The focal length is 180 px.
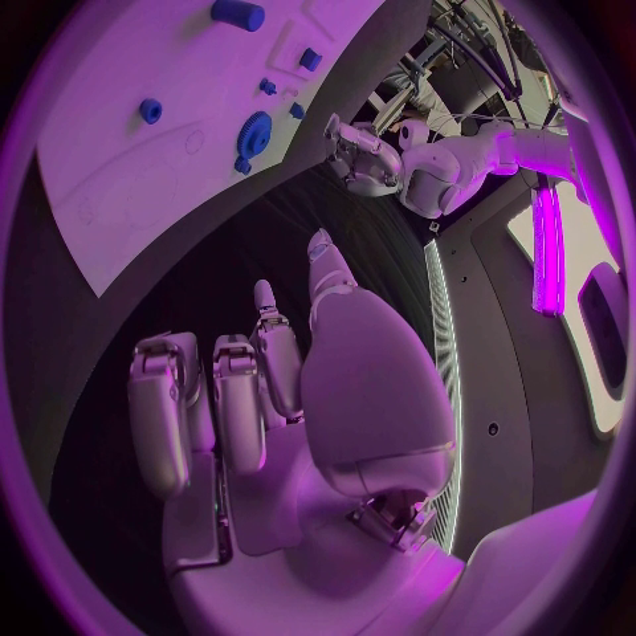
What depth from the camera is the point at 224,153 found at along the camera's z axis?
0.582 feet

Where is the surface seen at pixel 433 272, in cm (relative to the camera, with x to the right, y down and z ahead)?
(157.9, -48.6, 200.0)

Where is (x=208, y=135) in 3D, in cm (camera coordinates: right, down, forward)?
(-11.3, -15.8, 13.4)

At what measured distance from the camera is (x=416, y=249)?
2170mm

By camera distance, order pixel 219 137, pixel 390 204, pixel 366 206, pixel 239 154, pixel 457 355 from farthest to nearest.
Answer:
pixel 390 204 → pixel 366 206 → pixel 457 355 → pixel 239 154 → pixel 219 137

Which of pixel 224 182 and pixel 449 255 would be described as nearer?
pixel 224 182

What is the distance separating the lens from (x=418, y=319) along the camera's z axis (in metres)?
1.44

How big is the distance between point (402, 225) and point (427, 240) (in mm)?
643

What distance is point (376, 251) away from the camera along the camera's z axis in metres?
1.39

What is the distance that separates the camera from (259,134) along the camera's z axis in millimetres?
184

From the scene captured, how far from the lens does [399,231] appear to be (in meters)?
1.97

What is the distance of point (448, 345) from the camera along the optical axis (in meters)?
1.31

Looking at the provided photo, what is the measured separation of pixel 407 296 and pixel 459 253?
113.3 centimetres

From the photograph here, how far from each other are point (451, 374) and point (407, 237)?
1542mm

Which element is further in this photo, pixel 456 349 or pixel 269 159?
pixel 456 349

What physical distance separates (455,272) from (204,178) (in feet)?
7.69

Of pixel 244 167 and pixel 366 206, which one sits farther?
pixel 366 206

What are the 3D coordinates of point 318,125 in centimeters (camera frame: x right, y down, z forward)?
(1.4, -40.6, 36.4)

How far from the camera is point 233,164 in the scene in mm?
213

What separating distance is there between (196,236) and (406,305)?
1506 millimetres

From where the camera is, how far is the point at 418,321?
143.3cm

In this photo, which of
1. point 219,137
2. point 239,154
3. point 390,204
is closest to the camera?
point 219,137
